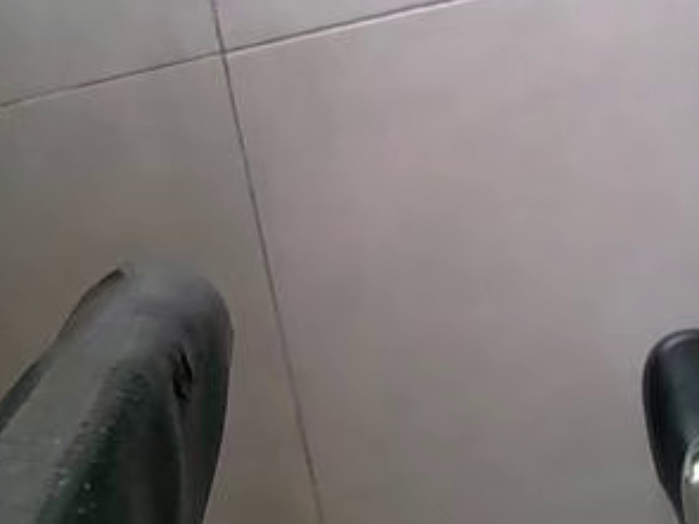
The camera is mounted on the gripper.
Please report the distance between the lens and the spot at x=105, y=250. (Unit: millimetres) 700 millimetres
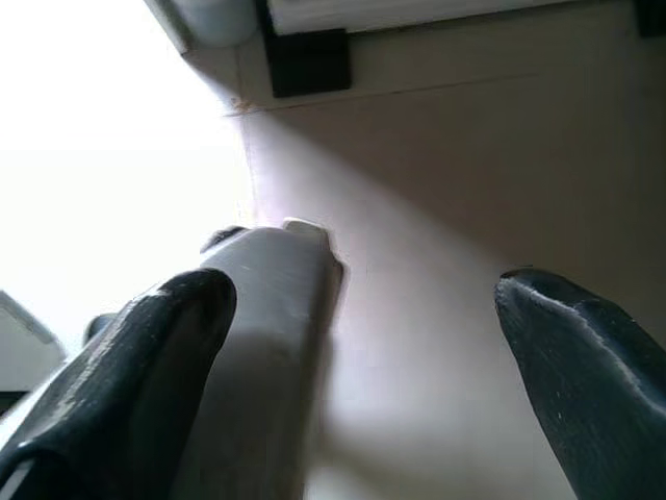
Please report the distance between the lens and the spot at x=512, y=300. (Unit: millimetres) 92 millimetres
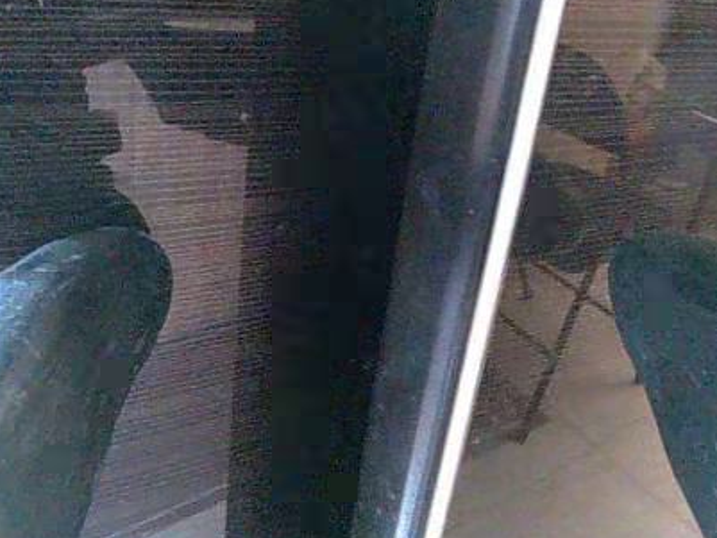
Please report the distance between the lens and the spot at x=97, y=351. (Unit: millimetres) 75 millimetres
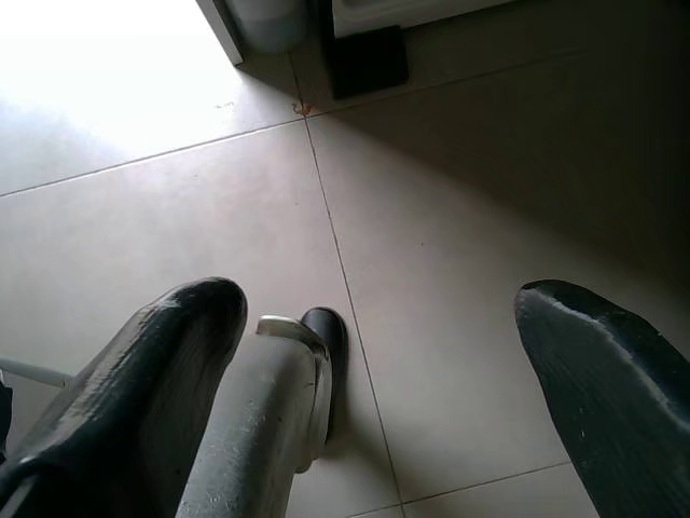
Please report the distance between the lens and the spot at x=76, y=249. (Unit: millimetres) 665 millimetres
